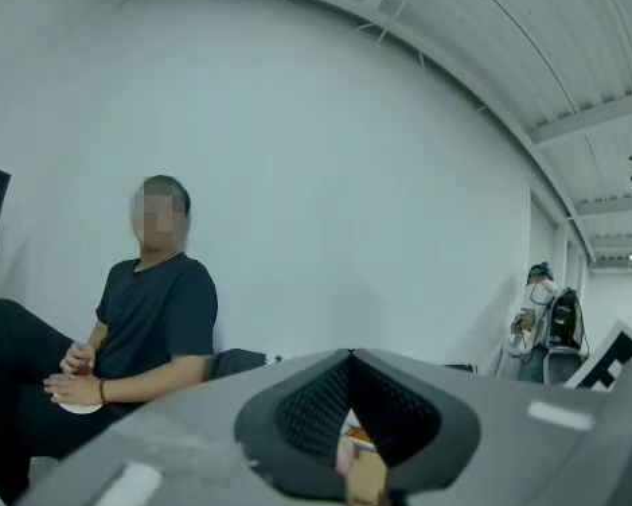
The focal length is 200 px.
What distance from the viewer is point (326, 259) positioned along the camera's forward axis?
86.9cm

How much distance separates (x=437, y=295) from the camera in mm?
1006

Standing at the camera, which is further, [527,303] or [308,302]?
[527,303]

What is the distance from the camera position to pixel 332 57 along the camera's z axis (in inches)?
35.70

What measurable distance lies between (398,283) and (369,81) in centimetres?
116.9

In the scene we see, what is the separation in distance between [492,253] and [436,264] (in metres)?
0.619

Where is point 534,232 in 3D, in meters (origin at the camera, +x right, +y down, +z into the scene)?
(2.508, -0.231, 1.575)

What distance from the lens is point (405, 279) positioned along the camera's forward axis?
37.66 inches

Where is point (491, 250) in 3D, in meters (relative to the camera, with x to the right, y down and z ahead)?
(1.241, -0.007, 1.142)

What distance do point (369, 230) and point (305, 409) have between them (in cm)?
89.7

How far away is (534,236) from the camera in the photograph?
5.156ft

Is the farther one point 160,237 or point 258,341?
point 258,341

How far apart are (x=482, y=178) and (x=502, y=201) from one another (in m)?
0.311

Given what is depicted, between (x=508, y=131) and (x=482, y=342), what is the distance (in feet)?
6.520

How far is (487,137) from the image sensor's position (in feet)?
3.934

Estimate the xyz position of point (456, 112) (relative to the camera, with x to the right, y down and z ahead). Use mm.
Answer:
(1020, -1067, 1119)

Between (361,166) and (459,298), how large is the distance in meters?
0.969

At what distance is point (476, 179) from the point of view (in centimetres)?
112.6

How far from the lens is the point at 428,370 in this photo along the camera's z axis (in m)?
0.074

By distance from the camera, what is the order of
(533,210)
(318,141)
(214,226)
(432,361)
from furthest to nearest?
(533,210) > (432,361) > (318,141) > (214,226)

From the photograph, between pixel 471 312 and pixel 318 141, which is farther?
pixel 471 312

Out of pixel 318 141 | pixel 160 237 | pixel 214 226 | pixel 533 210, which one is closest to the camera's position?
pixel 160 237

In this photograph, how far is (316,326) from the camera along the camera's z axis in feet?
2.788
